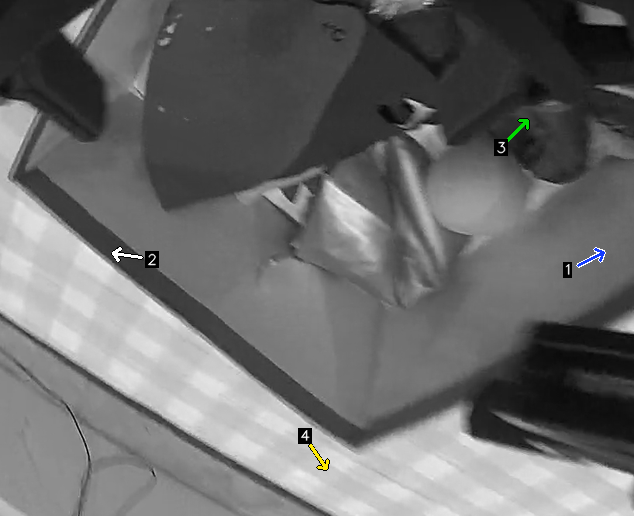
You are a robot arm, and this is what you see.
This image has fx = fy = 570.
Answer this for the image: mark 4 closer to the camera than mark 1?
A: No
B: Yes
A
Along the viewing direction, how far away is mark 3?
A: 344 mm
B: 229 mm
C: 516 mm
B
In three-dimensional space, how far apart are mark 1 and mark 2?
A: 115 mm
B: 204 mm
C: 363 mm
B
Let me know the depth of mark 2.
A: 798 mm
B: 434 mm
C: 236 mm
C
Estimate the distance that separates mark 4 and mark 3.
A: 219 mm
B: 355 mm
B
